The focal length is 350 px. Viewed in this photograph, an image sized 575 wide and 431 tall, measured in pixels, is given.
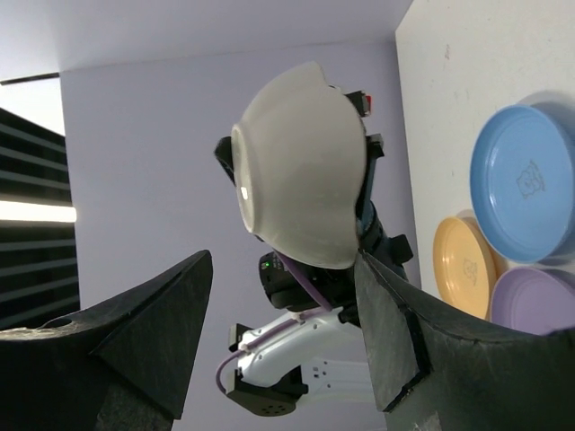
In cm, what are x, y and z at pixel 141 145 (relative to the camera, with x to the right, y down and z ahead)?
(-40.1, -18.1, 92.1)

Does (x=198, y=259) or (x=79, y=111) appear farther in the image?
(x=79, y=111)

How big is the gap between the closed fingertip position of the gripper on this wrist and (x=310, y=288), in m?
0.167

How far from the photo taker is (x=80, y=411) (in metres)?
0.064

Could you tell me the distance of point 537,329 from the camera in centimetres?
45.4

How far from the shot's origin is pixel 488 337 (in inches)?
2.34

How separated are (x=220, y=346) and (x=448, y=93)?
0.776 meters

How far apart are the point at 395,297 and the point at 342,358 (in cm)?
88.9

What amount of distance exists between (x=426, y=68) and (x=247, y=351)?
0.646m

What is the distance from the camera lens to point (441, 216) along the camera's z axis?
0.726 m

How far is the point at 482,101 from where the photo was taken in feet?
1.772

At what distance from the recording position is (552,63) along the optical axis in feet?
1.297

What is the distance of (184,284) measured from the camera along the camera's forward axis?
0.112 meters

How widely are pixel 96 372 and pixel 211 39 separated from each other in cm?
91.7

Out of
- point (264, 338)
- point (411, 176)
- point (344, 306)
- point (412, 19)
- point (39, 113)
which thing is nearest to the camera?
point (344, 306)

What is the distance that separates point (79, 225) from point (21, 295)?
2.038m

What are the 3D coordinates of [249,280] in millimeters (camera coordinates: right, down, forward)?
(-116, 171, 907)

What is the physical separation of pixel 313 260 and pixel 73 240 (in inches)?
133.88

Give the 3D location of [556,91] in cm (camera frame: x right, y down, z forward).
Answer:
(29.7, -13.9, 39.5)

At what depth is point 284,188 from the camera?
0.461 ft

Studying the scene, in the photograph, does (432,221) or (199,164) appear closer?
(432,221)

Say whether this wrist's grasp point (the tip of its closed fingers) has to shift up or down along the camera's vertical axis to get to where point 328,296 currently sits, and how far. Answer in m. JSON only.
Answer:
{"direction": "down", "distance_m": 0.059}

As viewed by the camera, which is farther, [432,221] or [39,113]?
[39,113]

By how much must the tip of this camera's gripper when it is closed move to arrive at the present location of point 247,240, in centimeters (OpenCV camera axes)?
(-11.5, 4.9, 76.1)

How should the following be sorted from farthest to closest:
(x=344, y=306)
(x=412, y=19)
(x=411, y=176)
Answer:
(x=411, y=176) → (x=412, y=19) → (x=344, y=306)

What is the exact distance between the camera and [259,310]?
903 millimetres

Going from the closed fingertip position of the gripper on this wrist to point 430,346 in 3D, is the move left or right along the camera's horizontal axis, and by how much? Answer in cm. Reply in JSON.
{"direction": "right", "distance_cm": 3.0}
